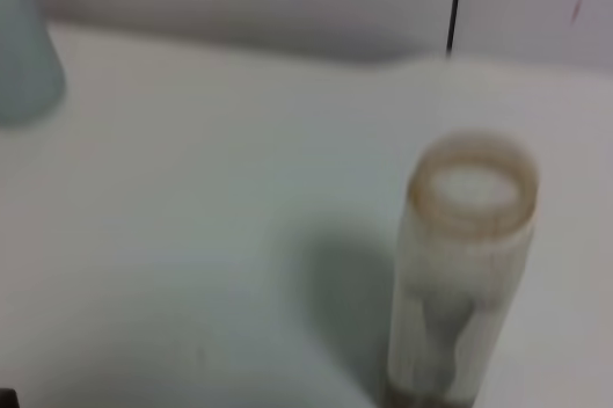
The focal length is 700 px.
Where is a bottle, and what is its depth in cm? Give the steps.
Location: (471, 300)
Opposite edges: (396, 268), (514, 292)
Size in the image = sqrt((514 - 396)^2 + (292 - 268)^2) = 120 px
True size ≈ 3.8 cm
Depth = focal length * true size / size in the image = 700 * 3.8 / 120 = 22.2 cm
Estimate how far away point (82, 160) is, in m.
0.454
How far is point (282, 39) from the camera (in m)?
0.516
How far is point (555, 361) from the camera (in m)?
0.338
